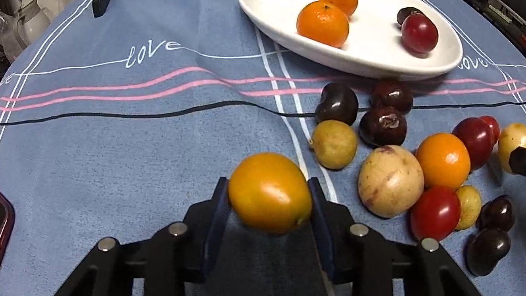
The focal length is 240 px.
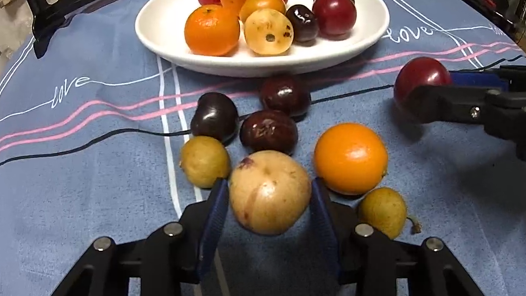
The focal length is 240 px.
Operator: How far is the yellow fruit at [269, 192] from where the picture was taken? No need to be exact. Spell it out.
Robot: One hundred one millimetres
